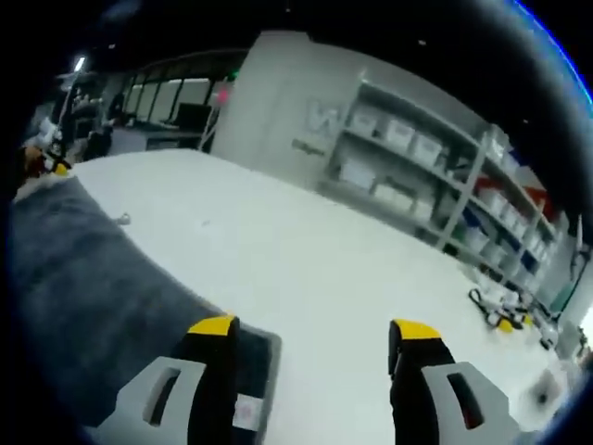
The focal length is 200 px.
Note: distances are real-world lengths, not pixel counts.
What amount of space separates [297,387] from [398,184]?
286.9cm

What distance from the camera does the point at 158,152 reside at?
0.688 meters

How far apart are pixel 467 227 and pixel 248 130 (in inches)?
142.77

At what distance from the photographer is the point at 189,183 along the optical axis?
48.6cm

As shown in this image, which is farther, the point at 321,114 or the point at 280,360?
the point at 321,114

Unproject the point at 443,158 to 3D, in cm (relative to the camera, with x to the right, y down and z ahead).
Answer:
(196.8, -105.7, 223.9)

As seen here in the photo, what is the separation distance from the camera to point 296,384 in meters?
0.144

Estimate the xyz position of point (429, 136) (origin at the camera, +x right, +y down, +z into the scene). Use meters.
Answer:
(1.693, -1.327, 2.143)

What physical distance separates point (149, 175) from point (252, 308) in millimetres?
531

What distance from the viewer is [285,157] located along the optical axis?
8.767ft

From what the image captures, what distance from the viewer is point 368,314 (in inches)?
10.69

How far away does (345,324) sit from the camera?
0.791ft

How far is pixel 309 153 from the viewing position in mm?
2617

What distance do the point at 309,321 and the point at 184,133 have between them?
279.7 cm

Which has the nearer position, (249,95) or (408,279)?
(408,279)

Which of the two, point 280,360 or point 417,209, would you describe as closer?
point 280,360

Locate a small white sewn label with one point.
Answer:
(246, 411)

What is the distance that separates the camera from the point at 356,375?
16.8cm
